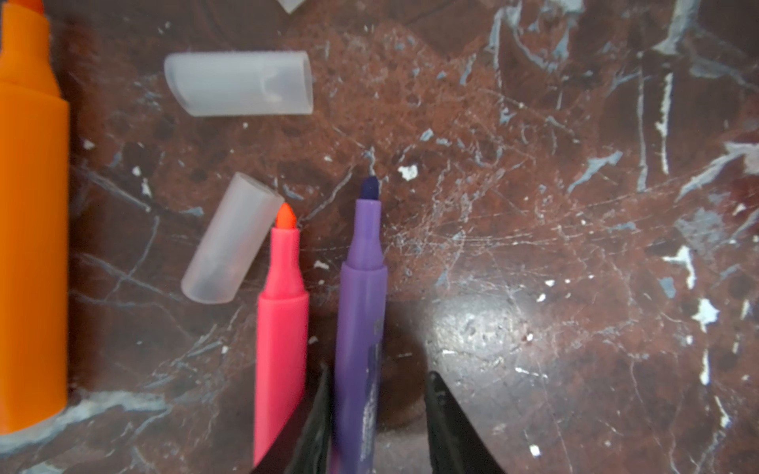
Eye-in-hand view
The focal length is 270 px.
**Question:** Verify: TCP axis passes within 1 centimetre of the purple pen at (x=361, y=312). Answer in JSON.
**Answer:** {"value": false}

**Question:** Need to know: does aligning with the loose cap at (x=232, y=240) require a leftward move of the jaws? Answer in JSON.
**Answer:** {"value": true}

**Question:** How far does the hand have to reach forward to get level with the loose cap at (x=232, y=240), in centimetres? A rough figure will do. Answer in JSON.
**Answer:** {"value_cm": 1}

